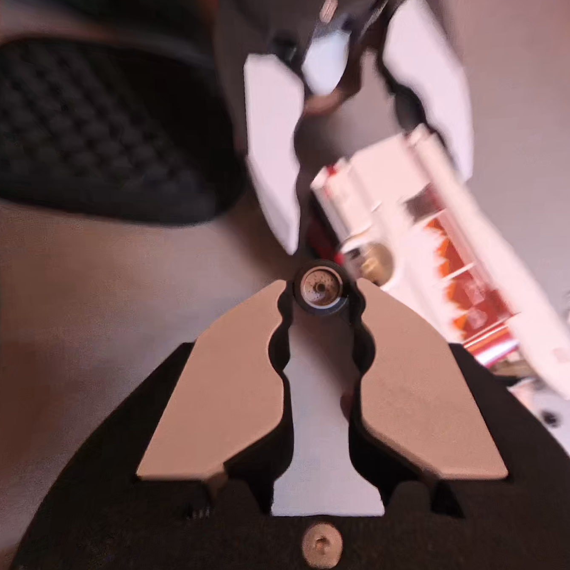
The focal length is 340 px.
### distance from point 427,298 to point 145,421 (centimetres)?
They're about 13.0 centimetres apart.

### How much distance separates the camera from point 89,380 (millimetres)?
Roughly 214 millimetres from the viewpoint.

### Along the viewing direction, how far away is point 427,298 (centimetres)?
It's roughly 15.6 centimetres from the lens.

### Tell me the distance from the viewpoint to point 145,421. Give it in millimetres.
Close to 74 millimetres.

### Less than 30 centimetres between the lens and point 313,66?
Yep.

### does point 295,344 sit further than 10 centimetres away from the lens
Yep.

